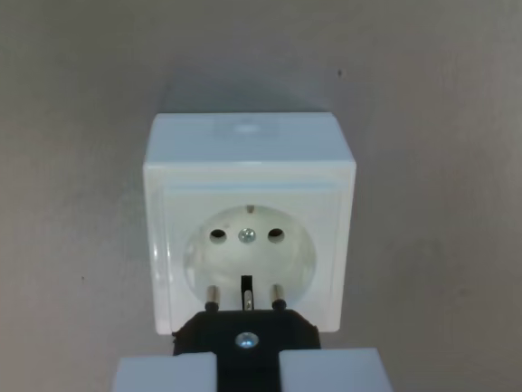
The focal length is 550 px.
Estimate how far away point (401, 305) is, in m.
0.237
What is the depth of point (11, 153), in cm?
20.1
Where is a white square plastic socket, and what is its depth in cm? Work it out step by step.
Location: (249, 190)
Endpoints: (147, 224), (349, 221)
Apparent size = sqrt((349 - 147)**2 + (224 - 221)**2) = 202 px
True size ~ 5.9 cm
Distance from the camera = focal length * true size / apparent size = 550 * 5.9 / 202 = 16.1 cm
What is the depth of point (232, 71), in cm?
19.0
